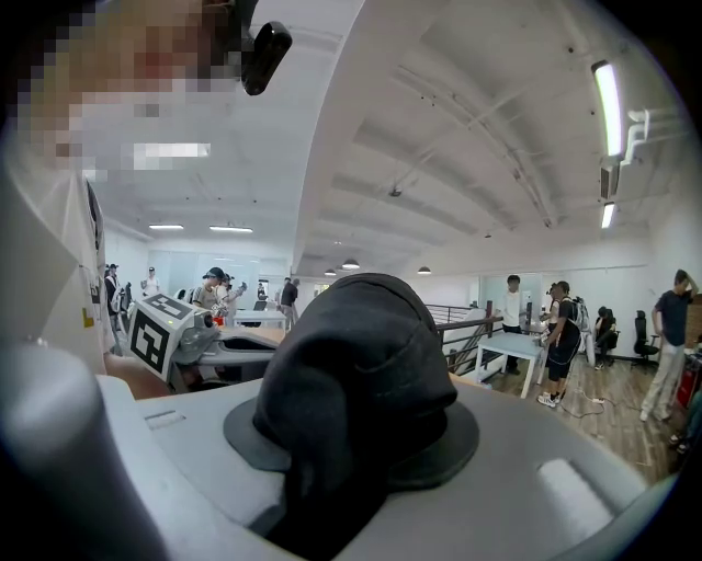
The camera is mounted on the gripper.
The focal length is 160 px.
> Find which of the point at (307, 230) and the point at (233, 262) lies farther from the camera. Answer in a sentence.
The point at (233, 262) is the farther one.
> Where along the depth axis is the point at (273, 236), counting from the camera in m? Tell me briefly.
Looks like 5.77 meters.
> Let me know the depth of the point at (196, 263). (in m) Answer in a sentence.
Its depth is about 4.51 meters.
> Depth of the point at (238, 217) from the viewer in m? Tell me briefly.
4.76 meters from the camera.
